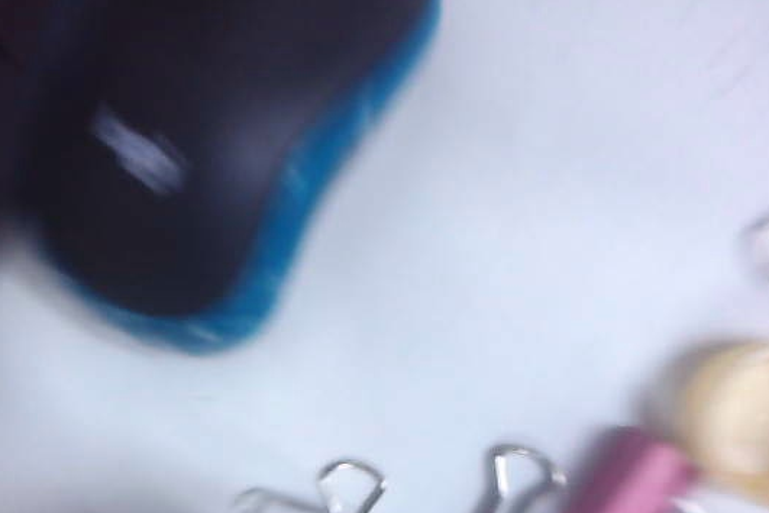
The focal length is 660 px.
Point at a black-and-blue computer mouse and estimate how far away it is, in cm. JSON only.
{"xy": [202, 113], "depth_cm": 10.4}
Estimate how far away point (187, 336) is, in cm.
12.2
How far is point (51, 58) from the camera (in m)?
0.120
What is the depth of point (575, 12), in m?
0.134
